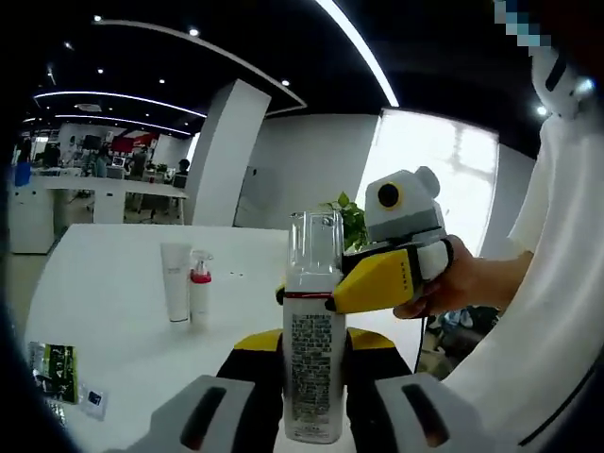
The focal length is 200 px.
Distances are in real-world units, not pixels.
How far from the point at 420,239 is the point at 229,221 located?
9.932 ft

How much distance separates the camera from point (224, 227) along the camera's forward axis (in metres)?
1.14

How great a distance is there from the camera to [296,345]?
8.2cm

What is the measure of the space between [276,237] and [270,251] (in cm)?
32.3

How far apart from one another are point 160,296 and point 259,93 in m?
3.04

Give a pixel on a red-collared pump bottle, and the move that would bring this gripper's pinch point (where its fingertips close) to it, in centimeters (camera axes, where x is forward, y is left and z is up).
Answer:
[200,289], offset (18.9, 19.7, -3.9)

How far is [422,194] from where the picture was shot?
0.16 metres

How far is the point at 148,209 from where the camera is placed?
2.39 meters

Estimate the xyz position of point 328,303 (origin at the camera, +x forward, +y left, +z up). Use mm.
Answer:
(77, -7, -26)

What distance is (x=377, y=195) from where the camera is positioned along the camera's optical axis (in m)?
0.18

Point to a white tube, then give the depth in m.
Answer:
(175, 281), 0.277 m

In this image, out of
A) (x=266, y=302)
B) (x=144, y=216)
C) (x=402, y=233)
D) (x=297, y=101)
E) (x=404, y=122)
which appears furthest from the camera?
(x=297, y=101)

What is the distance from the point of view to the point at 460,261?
0.16 meters

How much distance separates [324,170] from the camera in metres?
2.77

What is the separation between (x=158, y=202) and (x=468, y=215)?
4.34 metres

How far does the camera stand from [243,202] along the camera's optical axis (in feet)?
12.08

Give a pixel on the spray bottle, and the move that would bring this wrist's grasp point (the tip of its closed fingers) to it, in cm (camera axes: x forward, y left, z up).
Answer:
(314, 368), offset (-4.5, -0.4, -0.9)

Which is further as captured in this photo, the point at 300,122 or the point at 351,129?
the point at 300,122

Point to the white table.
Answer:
[105,274]

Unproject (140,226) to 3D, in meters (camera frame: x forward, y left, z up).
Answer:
(0.706, 0.836, 0.067)

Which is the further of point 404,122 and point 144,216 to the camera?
point 144,216
